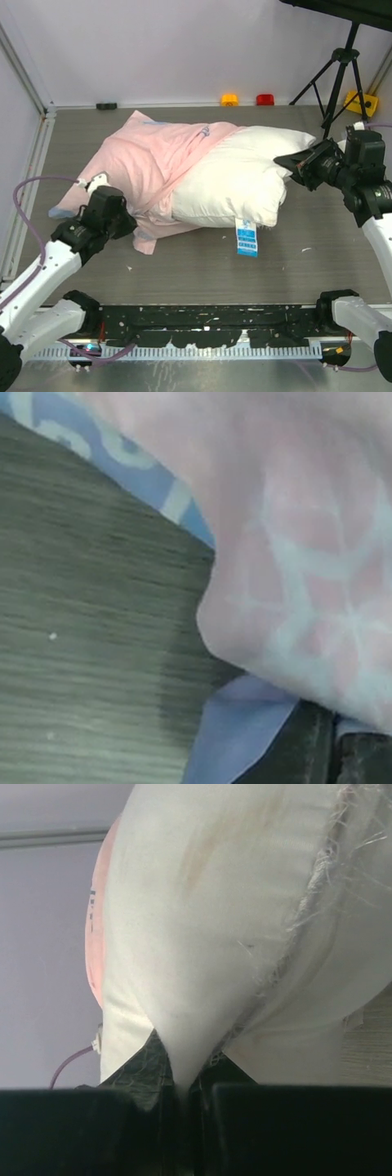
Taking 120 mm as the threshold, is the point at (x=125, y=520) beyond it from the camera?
Yes.
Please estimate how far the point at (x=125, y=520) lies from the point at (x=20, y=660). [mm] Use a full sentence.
The point at (x=125, y=520) and the point at (x=20, y=660) are 50 mm apart.
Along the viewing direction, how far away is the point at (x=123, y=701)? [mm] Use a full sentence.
The depth of the point at (x=123, y=701) is 241 mm.
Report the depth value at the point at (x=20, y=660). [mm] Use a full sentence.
From the viewpoint of this photo, the point at (x=20, y=660) is 234 mm away.
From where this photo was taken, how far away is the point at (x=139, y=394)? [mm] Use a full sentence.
The scene depth at the point at (x=139, y=394) is 201 mm.
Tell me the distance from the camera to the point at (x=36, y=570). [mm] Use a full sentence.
The point at (x=36, y=570) has a depth from the camera of 231 mm.
